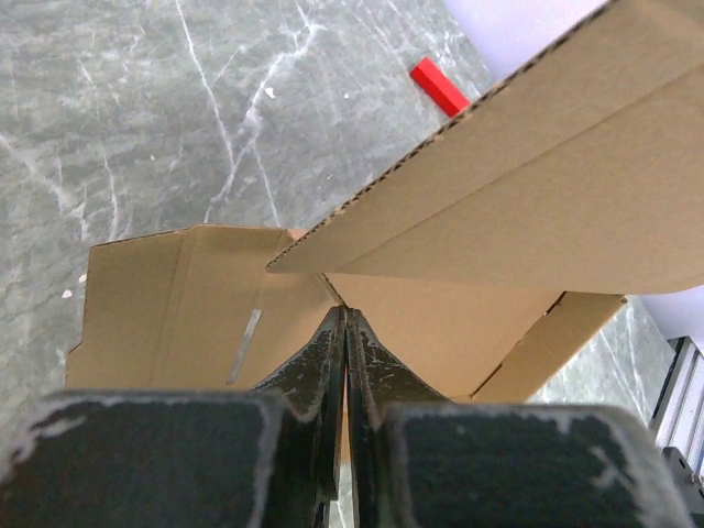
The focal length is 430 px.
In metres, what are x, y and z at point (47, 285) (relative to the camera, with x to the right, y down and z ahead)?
(-0.150, 0.009, 0.211)

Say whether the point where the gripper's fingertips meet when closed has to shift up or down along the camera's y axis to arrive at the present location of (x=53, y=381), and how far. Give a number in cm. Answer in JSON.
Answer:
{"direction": "down", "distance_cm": 3.5}

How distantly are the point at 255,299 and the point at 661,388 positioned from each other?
0.53 meters

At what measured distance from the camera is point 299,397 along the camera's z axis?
7.7 centimetres

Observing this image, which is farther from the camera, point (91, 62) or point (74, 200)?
point (91, 62)

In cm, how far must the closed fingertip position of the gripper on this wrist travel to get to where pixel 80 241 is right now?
16.7

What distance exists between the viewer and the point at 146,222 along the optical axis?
0.816ft

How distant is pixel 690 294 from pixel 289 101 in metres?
0.53

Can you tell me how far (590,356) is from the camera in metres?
0.43

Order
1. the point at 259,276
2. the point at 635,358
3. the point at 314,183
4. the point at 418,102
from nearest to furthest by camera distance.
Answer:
the point at 259,276, the point at 314,183, the point at 418,102, the point at 635,358

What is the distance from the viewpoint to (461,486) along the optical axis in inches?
1.18

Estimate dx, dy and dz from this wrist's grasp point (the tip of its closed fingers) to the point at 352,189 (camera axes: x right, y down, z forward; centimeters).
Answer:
(0.0, -8.0, 19.4)

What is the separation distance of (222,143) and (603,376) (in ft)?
1.37

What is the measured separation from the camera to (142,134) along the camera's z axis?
26.7 centimetres

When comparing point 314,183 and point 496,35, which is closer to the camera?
point 314,183

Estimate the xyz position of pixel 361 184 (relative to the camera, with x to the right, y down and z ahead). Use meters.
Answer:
(0.009, -0.067, 0.351)

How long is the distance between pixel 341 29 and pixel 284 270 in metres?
0.37

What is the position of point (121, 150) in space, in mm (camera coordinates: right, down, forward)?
(-138, -70, 256)

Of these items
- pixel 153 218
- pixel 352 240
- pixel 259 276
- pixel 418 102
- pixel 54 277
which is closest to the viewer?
pixel 352 240

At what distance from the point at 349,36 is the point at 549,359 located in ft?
1.12

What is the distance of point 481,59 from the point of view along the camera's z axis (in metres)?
0.55

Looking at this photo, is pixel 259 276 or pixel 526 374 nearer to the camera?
pixel 259 276

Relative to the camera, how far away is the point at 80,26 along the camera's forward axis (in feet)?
0.89

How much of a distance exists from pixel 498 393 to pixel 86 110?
0.31 meters

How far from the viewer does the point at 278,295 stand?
150mm

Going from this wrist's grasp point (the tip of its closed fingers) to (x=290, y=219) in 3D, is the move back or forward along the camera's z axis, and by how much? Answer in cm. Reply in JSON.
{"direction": "forward", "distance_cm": 15.3}

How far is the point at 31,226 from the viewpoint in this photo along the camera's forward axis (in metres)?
0.22
